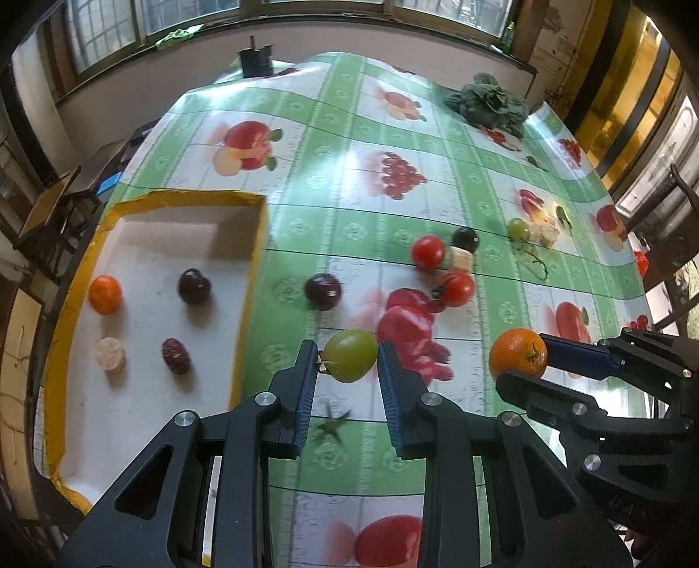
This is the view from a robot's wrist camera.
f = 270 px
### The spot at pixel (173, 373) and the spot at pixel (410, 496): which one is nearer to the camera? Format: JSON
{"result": "spot at pixel (410, 496)"}

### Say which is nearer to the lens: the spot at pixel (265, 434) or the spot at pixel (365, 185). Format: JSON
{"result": "spot at pixel (265, 434)"}

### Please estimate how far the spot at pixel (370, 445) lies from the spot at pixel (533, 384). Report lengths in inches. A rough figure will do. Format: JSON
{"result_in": 5}

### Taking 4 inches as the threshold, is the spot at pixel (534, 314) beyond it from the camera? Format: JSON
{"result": true}

